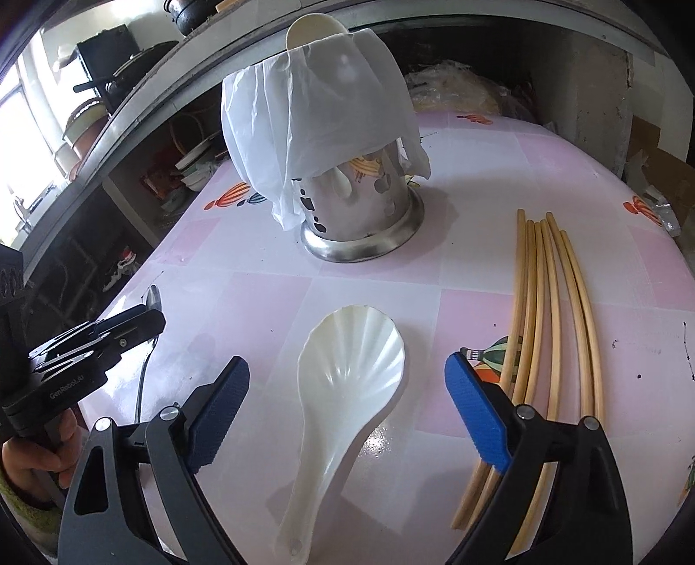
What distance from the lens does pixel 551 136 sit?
264mm

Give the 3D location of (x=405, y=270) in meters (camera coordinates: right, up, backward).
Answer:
(0.046, 0.012, -0.196)

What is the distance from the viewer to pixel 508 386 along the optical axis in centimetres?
12.1

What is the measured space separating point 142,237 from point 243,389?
51.67 inches

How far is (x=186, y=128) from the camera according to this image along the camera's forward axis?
90.1cm

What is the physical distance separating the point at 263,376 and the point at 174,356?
11.0cm

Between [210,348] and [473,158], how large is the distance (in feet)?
1.12

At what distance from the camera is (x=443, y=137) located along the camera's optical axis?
314 millimetres

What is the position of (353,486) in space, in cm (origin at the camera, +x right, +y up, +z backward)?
(0.5, -10.9, -11.6)

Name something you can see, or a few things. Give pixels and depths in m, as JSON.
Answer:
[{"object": "chopsticks", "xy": [552, 313], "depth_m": 0.133}, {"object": "white shell-shaped scoop", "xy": [348, 374], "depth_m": 0.160}, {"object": "white plastic bag", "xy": [313, 117], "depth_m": 0.124}, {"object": "steel utensil holder", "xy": [361, 217], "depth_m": 0.198}]

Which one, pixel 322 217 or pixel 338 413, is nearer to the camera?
pixel 338 413

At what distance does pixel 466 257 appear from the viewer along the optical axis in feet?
0.61

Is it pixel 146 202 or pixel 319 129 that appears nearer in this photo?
pixel 319 129

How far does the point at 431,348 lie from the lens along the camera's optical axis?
154 millimetres

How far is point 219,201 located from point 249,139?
11.86 inches

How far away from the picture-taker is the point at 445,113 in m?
0.37

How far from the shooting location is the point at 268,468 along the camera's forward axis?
0.434 feet

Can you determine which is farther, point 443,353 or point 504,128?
point 504,128
